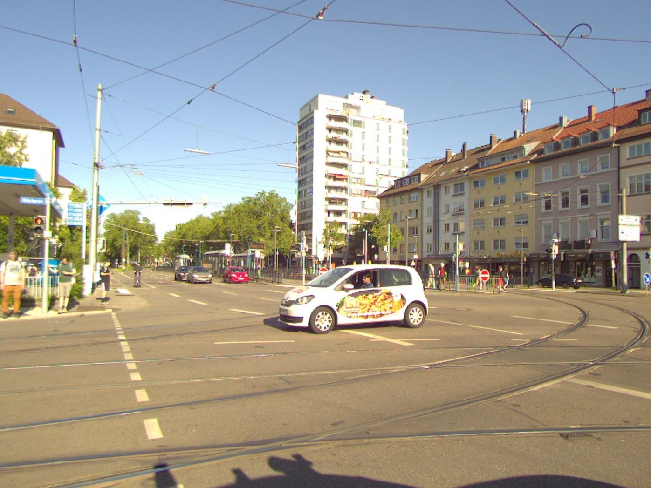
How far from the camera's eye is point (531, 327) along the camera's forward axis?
35.7 feet

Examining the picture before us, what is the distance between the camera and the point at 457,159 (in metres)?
72.2

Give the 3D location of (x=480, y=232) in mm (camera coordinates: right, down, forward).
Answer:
(21142, -1491, 63307)

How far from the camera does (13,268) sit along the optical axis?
1285 cm

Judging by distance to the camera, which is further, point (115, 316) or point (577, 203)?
point (577, 203)

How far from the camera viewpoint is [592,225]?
1945 inches

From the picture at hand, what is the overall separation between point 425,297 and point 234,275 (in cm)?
3100

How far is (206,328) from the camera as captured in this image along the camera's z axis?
10054 millimetres

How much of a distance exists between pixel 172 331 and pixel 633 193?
49652 mm

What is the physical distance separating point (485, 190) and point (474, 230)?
18.1 ft

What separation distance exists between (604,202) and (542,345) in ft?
155

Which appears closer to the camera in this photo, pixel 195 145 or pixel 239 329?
pixel 239 329

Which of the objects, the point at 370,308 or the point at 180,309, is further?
the point at 180,309

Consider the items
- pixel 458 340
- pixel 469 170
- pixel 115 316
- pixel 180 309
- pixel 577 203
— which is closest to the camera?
pixel 458 340

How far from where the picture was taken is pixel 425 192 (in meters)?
74.1

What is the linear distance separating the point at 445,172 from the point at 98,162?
53326 millimetres

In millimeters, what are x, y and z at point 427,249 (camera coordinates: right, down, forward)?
(16127, 885, 73167)

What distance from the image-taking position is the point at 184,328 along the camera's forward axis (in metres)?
10.1

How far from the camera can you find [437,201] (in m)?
71.2

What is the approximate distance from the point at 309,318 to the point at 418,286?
2876 mm

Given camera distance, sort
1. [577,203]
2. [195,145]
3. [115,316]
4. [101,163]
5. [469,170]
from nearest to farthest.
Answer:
[115,316] → [101,163] → [195,145] → [577,203] → [469,170]

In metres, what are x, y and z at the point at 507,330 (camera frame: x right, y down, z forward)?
(4.04, 1.86, 10.29)

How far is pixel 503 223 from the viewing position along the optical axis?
197ft
